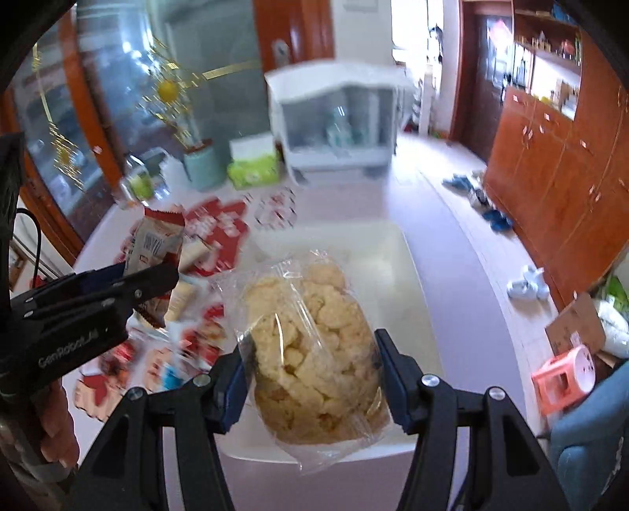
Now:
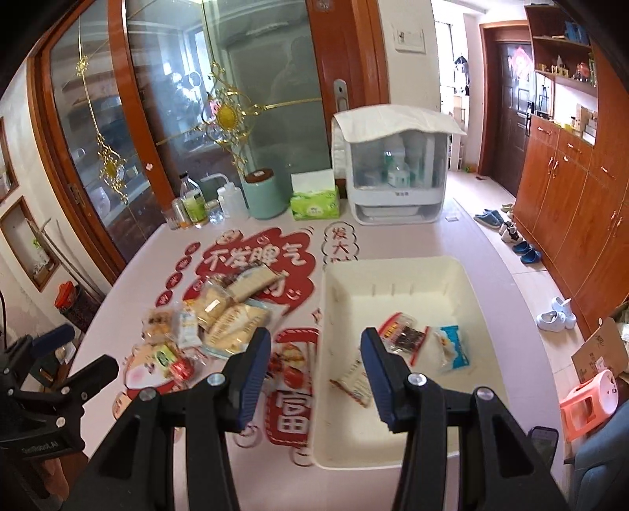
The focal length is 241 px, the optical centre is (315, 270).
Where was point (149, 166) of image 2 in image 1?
[99, 150]
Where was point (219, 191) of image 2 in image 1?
[161, 166]
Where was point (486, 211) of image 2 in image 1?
[454, 177]
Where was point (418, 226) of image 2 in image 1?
[363, 189]
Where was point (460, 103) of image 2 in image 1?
[432, 71]
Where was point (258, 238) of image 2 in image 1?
[197, 211]
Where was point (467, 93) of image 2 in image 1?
[439, 62]
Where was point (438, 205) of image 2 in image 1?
[387, 167]
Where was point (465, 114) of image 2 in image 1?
[437, 82]
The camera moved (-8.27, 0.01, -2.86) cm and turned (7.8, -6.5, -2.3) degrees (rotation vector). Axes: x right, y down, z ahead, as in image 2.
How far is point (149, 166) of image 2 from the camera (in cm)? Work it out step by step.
Same point in image 1: (99, 150)
Lens distortion: too large to triangulate
Depth ≈ 67.2 cm
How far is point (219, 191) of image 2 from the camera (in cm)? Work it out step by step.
Same point in image 1: (161, 166)
Lens distortion: too large to triangulate
Depth ≈ 70.6 cm
